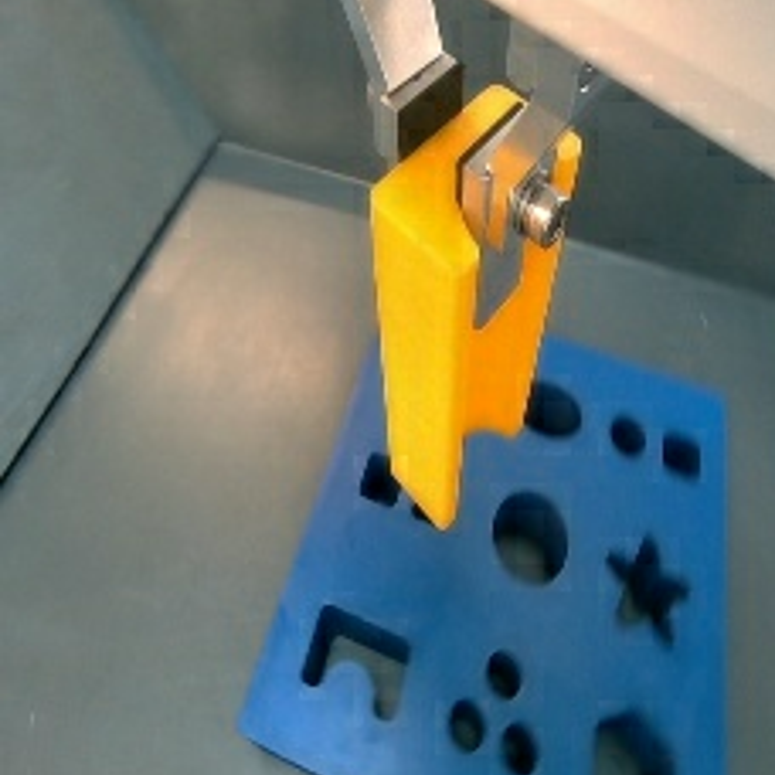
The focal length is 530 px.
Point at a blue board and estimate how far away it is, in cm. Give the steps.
Pixel: (559, 644)
Edges: (294, 574), (725, 574)
Size in pixels = 725 − 294 = 431 px
Physical size ≈ 23.6 cm
Distance from the camera = focal length × physical size / size in pixels = 530 × 23.6 / 431 = 29.0 cm
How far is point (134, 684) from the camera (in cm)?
30.7
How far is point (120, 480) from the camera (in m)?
0.362
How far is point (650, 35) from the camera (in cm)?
6.8
